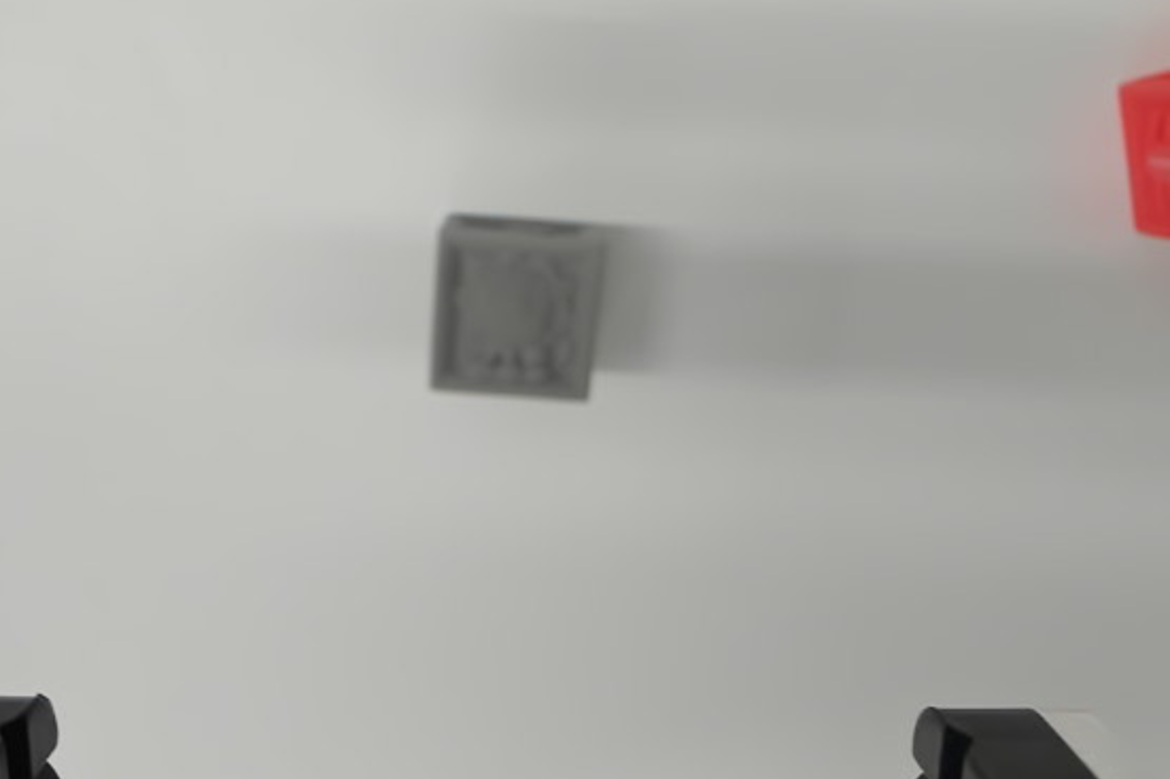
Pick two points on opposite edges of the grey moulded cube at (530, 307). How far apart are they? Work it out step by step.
Actual size ≈ 5.3 cm
Opposite edges: (435, 300), (598, 313)
Size in pixels = √((598 − 435)² + (313 − 300)²) = 164 px
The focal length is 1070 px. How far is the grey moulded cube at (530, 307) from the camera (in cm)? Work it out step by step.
Depth = focal length × actual size / size in pixels = 1070 × 5.3 / 164 = 34.6 cm
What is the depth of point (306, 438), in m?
0.42
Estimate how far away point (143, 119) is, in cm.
38.6
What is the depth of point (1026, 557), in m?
0.43
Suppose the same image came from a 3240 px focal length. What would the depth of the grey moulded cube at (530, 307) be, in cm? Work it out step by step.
Depth = focal length × actual size / size in pixels = 3240 × 5.3 / 164 = 104.7 cm
